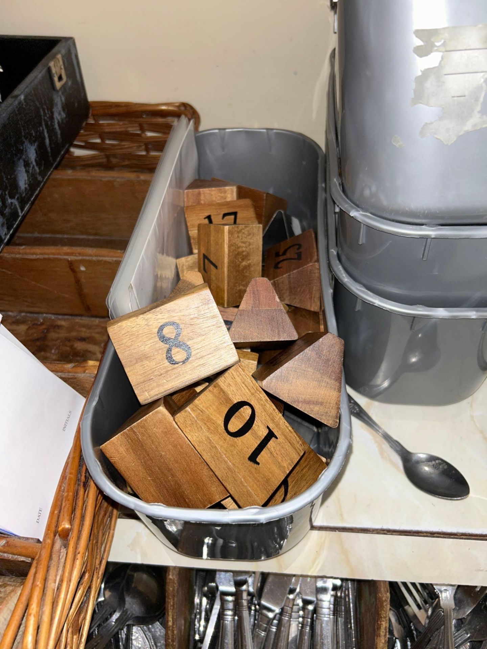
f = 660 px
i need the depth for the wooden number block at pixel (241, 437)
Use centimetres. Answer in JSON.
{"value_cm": 40.3}
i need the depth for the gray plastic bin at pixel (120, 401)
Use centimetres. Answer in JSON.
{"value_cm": 45.1}
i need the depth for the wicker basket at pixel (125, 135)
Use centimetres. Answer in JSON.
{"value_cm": 66.2}
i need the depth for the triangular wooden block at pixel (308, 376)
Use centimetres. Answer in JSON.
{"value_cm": 41.6}
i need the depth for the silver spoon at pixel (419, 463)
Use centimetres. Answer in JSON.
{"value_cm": 48.7}
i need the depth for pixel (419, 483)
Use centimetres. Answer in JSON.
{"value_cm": 48.0}
